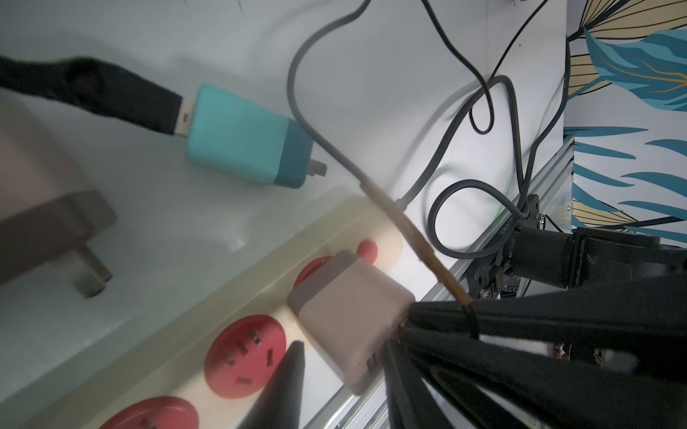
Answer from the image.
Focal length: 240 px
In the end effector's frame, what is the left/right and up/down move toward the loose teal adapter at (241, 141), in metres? 0.039 metres to the left and 0.069 metres up
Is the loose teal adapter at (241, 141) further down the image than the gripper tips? no
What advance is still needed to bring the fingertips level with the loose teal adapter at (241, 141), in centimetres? 3.2 centimetres
